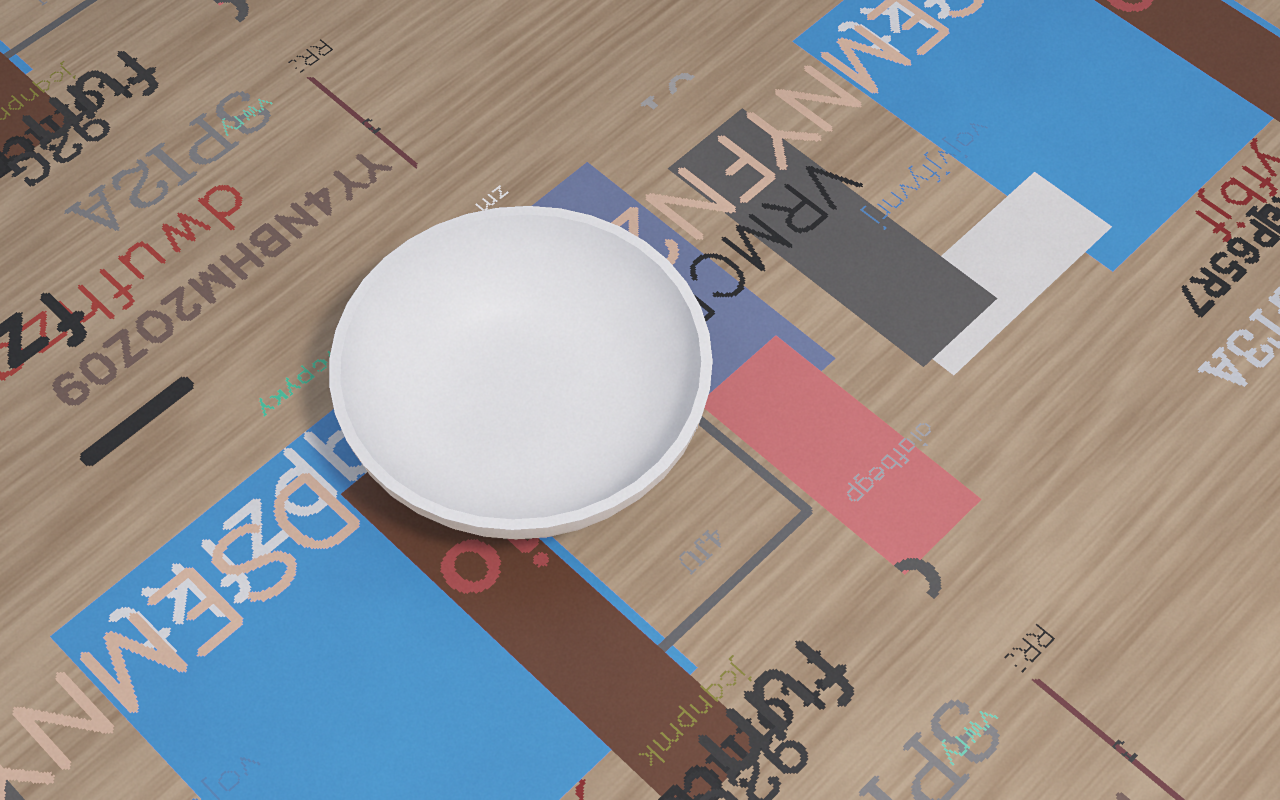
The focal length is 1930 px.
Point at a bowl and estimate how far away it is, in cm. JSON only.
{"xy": [521, 371], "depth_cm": 54.8}
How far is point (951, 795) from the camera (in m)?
0.487
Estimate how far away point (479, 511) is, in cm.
51.8
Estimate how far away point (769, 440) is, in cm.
54.1
